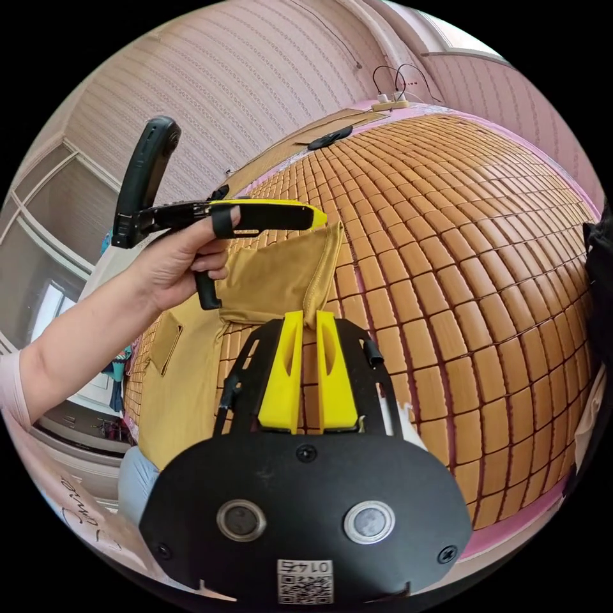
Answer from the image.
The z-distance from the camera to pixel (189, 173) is one hundred twelve centimetres.
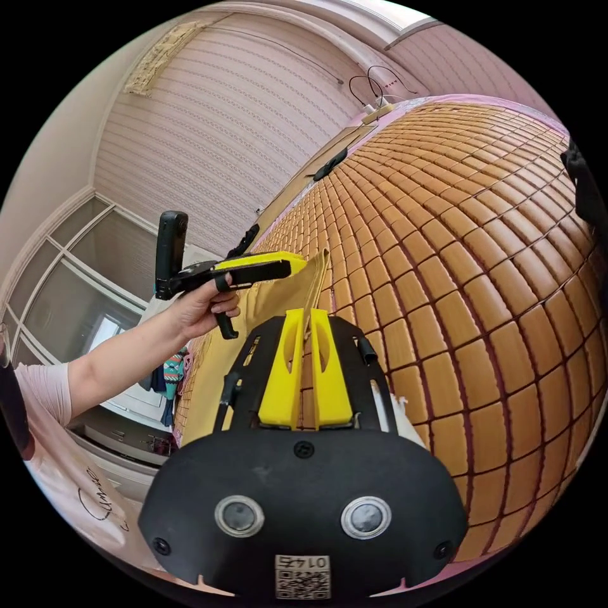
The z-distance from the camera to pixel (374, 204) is twenty-two centimetres.
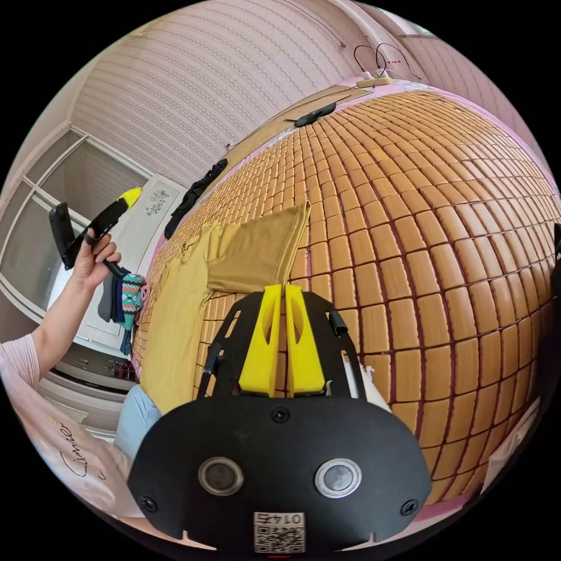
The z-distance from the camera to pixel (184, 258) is fifty-one centimetres.
